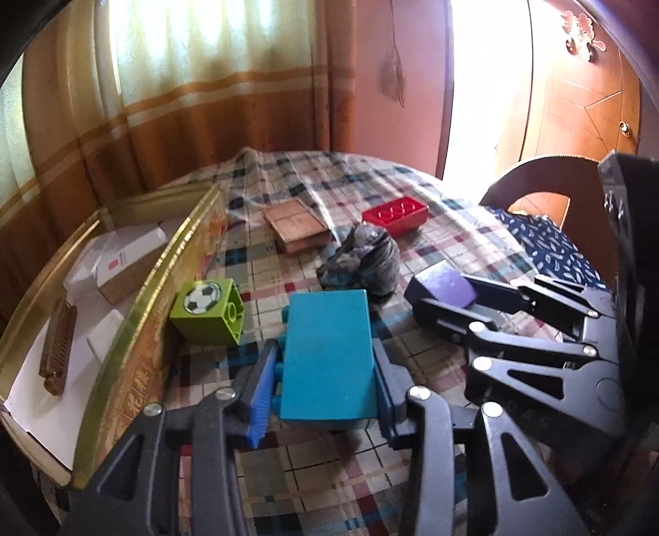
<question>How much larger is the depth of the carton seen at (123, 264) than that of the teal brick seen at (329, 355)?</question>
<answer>2.5 inches</answer>
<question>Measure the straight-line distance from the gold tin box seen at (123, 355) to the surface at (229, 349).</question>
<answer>2.8 inches</answer>
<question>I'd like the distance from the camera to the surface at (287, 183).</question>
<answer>12.6 inches</answer>
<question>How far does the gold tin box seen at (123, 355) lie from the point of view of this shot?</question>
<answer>3.6 inches</answer>
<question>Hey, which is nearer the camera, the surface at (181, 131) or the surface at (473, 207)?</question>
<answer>the surface at (473, 207)</answer>
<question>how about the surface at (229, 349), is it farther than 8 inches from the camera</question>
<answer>no</answer>
